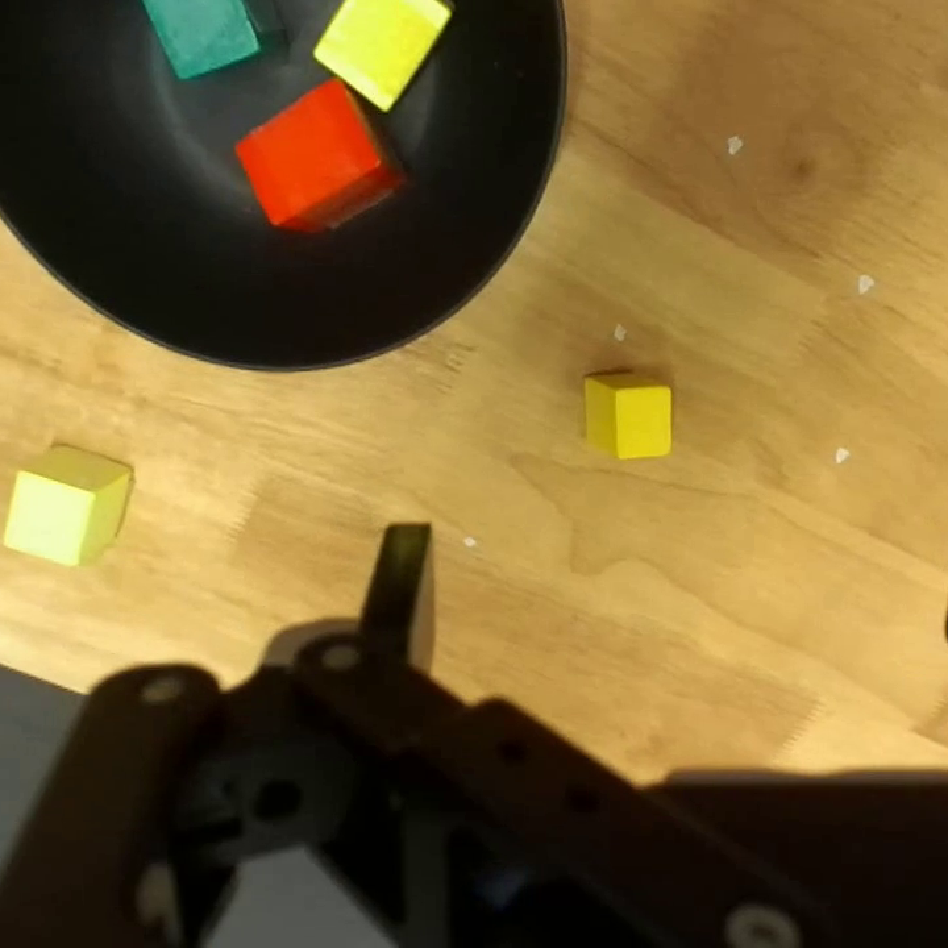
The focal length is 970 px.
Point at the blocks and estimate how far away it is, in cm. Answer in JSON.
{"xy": [627, 420], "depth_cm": 35.8}
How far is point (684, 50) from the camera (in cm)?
32.3
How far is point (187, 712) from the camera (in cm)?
10.1
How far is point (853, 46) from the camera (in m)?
0.32
